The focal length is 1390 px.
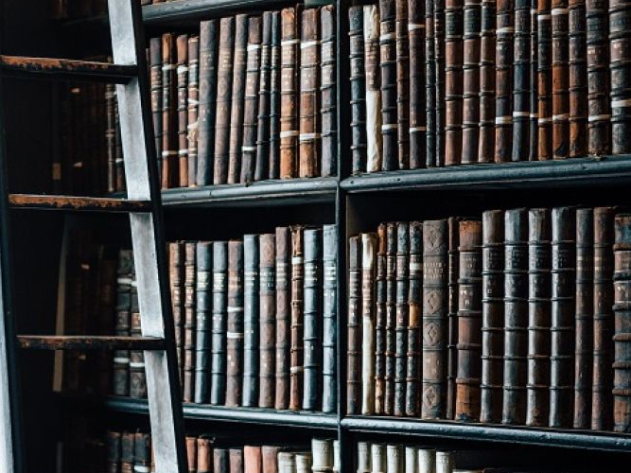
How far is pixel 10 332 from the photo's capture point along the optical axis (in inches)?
82.5

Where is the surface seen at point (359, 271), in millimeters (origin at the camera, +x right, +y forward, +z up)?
(80, 2492, -62)

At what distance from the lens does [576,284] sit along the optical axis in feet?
7.19

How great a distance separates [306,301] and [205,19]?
0.68 meters

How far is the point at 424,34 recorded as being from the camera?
2425mm

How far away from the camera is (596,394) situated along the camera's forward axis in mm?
2155

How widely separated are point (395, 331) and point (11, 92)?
1112mm

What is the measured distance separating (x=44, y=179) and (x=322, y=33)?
2.66 ft

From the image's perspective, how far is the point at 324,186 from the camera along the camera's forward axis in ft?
8.29

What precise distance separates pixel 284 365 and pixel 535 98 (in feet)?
2.33

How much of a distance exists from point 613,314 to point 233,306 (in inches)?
32.3

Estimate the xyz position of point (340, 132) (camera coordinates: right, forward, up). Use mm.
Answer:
(45, 2513, 187)

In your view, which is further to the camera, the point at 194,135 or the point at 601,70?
the point at 194,135

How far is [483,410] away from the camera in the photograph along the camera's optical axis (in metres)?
2.29

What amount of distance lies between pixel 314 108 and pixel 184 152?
0.36 meters

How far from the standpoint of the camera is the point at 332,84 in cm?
255

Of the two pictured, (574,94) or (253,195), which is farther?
(253,195)

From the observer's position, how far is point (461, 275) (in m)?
2.34

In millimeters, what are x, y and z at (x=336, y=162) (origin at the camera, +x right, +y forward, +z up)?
(38, 2542, 136)

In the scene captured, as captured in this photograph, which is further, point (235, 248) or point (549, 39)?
point (235, 248)

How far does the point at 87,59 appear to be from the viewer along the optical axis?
3088mm
